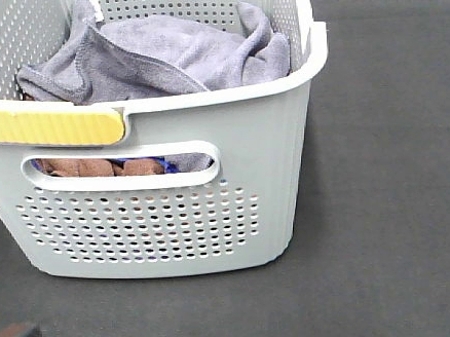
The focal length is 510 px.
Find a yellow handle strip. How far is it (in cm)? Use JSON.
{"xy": [23, 122], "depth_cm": 27.8}
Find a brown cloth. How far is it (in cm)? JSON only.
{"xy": [89, 167], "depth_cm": 43.8}
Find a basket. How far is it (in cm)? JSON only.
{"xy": [155, 221], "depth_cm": 36.2}
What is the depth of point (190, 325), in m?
0.40
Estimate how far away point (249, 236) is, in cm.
39.2
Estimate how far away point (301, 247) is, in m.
0.45
